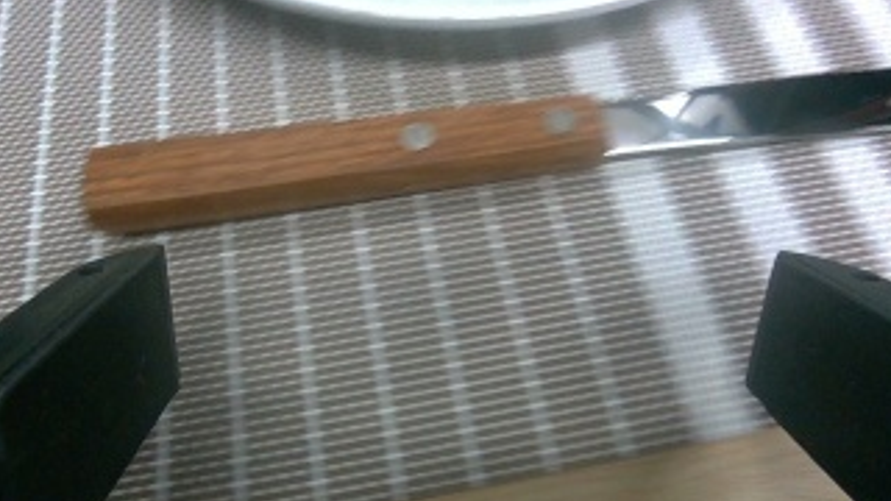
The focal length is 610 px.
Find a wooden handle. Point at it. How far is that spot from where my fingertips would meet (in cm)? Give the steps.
Where the fingertips would meet: at (458, 291), depth: about 11.4 cm
Wooden handle: at (182, 182), depth: about 11.0 cm
Forward = object depth - fingertip depth = 11.0 - 11.4 = -0.4 cm
Right of the fingertips: about -5.0 cm
Down from the fingertips: about -2.0 cm
Distance = sqrt(forward^2 + right^2 + down^2) = sqrt((-0.4)^2 + (-5.0)^2 + (-2.0)^2) = 5.4 cm
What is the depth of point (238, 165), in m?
0.111
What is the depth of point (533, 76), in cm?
13.2
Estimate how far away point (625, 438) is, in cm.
10.1
